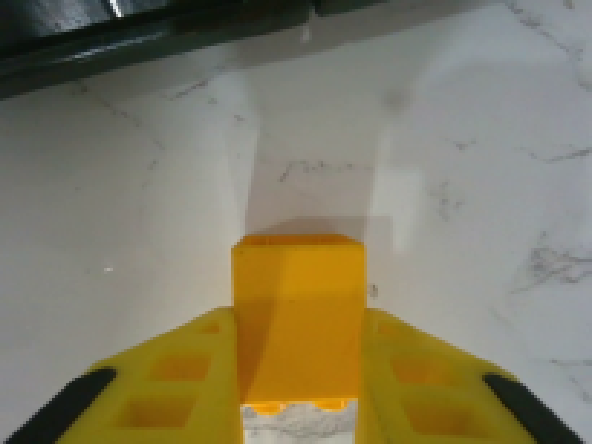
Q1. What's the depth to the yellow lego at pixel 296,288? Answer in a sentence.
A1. That's 0.08 m.

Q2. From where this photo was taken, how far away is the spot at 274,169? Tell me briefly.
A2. 0.12 m, roughly.

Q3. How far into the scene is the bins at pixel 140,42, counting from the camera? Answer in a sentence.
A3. It's 0.08 m away.

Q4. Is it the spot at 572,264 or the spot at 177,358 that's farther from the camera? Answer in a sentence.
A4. It would be the spot at 572,264.

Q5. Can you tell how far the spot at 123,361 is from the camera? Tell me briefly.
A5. Close to 0.07 m.

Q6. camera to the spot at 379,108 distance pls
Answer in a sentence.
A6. It's about 0.12 m away.

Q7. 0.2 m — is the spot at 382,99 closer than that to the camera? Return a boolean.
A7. True

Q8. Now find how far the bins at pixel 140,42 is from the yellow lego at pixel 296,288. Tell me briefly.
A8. About 0.07 m, straight-line.

